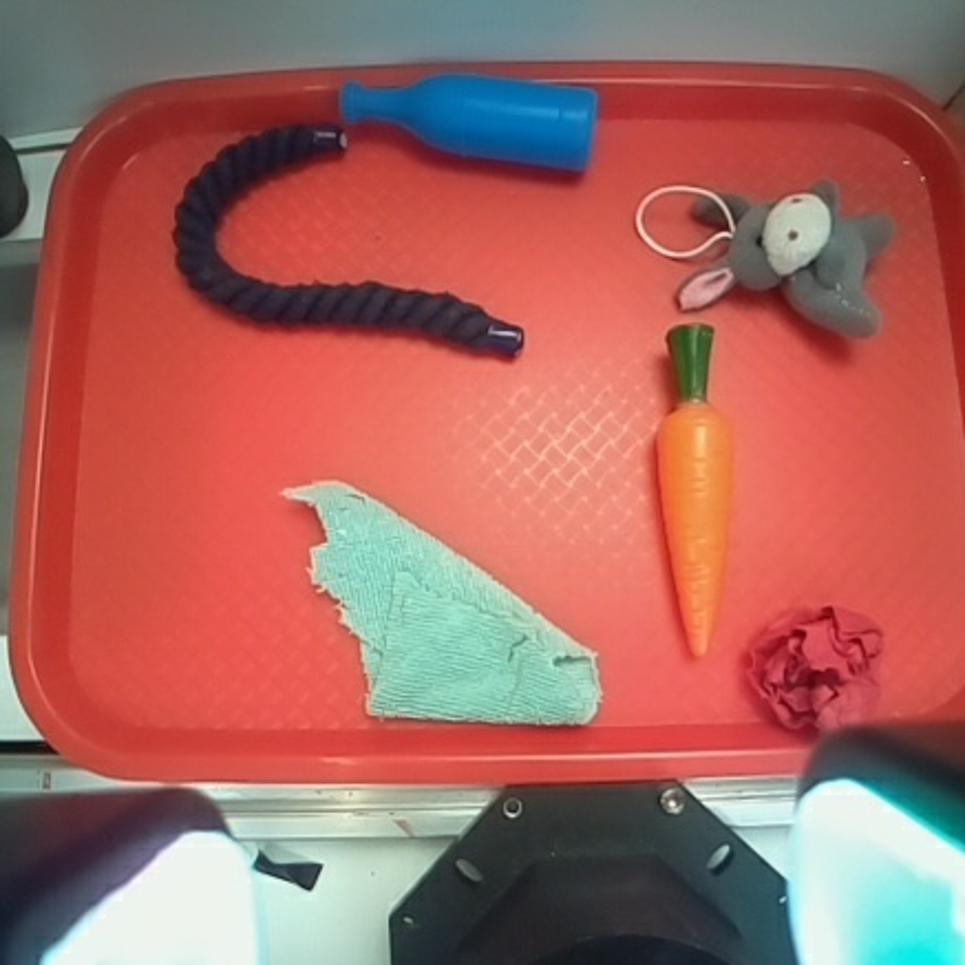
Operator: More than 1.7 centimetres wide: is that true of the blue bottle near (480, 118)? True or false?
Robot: True
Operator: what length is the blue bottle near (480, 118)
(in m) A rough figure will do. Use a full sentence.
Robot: The real-world length of the blue bottle near (480, 118) comes to approximately 0.11 metres.
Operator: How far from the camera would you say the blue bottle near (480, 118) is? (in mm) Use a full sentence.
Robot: The blue bottle near (480, 118) lies at roughly 293 millimetres from the camera.
